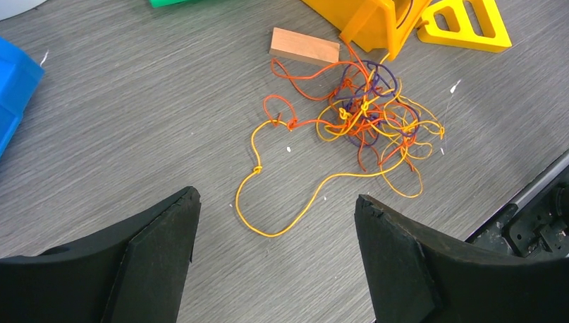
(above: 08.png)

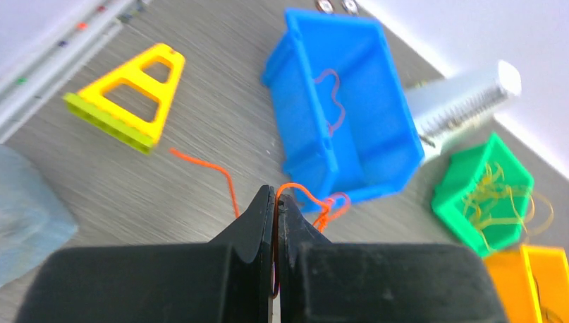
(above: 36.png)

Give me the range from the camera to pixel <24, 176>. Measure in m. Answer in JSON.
{"estimate_m": 0.250}

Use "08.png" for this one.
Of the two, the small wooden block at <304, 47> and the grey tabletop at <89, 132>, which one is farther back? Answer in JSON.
{"estimate": "small wooden block"}

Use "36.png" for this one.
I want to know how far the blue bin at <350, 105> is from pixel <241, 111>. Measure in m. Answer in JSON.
{"estimate_m": 0.178}

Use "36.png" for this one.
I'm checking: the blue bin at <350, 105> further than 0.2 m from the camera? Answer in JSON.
{"estimate": true}

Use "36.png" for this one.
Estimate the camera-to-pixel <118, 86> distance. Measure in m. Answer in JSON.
{"estimate_m": 0.361}

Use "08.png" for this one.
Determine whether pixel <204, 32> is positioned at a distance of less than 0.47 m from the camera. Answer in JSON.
{"estimate": true}

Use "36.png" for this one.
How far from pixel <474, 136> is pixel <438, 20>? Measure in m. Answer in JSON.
{"estimate_m": 0.249}

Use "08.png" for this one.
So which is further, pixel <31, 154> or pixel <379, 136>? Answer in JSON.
{"estimate": "pixel <379, 136>"}

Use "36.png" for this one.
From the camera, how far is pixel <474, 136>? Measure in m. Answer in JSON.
{"estimate_m": 0.640}

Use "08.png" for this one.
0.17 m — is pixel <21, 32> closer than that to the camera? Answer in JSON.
{"estimate": false}

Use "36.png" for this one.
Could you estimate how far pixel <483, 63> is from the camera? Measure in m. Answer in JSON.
{"estimate_m": 0.629}

